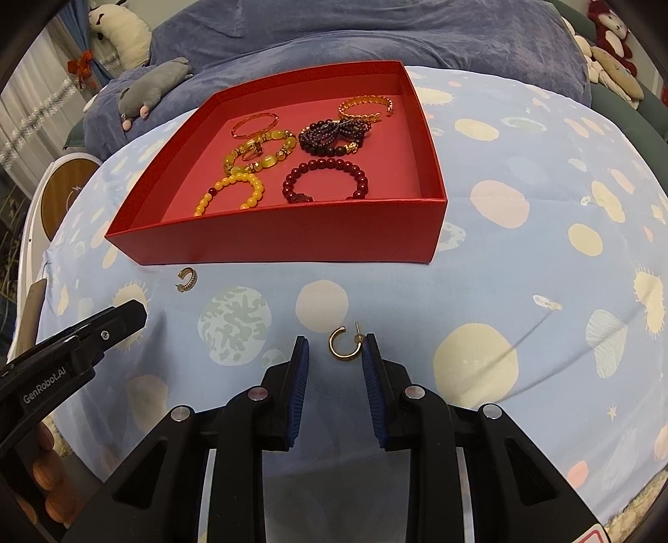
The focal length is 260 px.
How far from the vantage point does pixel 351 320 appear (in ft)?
0.440

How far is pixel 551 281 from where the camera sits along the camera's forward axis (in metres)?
0.118

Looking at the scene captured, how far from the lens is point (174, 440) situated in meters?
0.053

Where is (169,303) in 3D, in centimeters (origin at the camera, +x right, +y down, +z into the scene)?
(-12.2, 1.6, 16.2)

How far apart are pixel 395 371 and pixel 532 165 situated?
218 mm

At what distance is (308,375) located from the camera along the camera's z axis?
0.124 metres

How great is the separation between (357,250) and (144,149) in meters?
0.498

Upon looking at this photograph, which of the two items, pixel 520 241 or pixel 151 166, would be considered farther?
pixel 151 166

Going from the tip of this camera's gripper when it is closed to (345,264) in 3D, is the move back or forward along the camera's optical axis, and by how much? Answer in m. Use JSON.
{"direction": "forward", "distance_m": 0.021}

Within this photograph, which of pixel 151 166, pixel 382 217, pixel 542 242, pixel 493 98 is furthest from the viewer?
pixel 493 98

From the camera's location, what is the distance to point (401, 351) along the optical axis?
121 mm

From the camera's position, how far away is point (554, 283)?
0.117 m

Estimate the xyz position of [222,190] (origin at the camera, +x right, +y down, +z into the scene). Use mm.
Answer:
(-101, -82, 207)

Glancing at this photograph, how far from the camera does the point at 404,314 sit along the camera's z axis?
5.13 inches

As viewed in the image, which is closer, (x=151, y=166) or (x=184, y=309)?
(x=184, y=309)

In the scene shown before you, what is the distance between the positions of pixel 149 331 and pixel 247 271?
9.3 centimetres

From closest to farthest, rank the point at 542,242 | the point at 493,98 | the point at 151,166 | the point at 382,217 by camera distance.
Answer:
the point at 382,217, the point at 542,242, the point at 151,166, the point at 493,98

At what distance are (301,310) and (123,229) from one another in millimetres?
175

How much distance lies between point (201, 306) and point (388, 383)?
5.10 inches

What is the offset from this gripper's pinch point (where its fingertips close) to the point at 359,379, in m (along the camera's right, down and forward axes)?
(0.011, 0.011, -0.010)

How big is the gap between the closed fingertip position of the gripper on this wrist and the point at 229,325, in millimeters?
67

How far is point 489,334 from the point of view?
11.5 centimetres

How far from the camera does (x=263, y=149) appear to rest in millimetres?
224

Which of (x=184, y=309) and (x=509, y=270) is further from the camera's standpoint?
(x=184, y=309)

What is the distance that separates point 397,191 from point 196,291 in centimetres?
15.6

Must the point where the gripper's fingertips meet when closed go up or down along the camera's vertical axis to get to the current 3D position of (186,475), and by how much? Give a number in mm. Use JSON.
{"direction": "down", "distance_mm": 16}

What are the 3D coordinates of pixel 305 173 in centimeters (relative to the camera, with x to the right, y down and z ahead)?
(-2.4, -8.6, 19.4)
